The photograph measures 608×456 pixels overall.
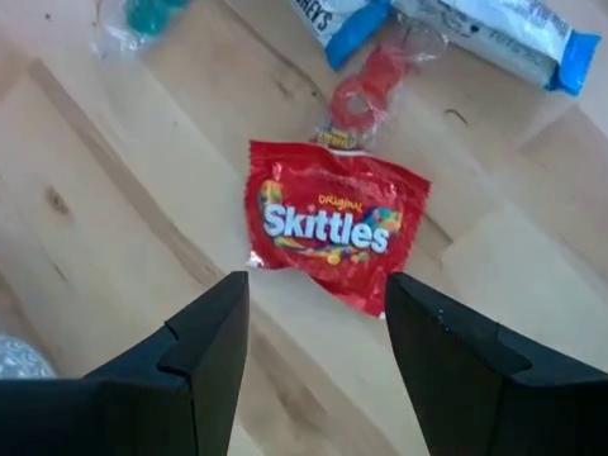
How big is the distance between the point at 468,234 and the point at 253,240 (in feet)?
0.321

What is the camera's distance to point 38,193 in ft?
0.758

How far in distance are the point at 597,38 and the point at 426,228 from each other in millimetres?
98

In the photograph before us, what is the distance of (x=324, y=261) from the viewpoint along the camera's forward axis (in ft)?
0.605

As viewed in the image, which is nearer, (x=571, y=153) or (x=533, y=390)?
(x=533, y=390)

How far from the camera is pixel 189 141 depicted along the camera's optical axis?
210 millimetres

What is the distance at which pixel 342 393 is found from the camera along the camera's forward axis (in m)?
0.206

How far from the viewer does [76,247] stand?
0.229 m

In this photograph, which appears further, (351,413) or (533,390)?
(351,413)

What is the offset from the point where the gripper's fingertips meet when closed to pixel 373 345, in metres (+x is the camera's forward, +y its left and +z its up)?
(0.091, -0.027, -0.039)

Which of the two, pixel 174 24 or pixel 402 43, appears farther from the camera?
pixel 174 24

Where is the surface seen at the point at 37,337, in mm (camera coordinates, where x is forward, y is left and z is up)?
(240, 159, -65)

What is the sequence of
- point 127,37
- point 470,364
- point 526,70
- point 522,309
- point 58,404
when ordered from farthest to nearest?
point 127,37 → point 522,309 → point 526,70 → point 470,364 → point 58,404

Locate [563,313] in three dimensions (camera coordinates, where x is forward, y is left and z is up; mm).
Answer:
(183, -113, -37)

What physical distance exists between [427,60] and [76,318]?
23.0cm

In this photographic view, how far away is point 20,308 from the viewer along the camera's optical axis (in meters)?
0.240

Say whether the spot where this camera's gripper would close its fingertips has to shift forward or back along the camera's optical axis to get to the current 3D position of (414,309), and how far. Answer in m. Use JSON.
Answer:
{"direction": "back", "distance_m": 0.022}

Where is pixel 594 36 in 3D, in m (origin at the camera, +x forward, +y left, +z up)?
(0.164, -0.114, 0.075)

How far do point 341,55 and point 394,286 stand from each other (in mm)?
126

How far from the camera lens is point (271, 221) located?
0.606 feet

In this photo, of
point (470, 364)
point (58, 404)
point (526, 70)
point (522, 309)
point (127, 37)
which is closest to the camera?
point (58, 404)

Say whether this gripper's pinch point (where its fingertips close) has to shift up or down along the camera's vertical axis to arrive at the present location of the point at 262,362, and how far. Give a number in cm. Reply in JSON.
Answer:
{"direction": "down", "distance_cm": 5.2}

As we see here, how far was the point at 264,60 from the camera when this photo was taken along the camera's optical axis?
198 millimetres

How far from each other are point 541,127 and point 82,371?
269 millimetres

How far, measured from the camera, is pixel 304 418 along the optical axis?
0.692 feet

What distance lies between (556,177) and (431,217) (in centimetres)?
5.4

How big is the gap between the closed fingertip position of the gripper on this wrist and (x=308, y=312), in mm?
99
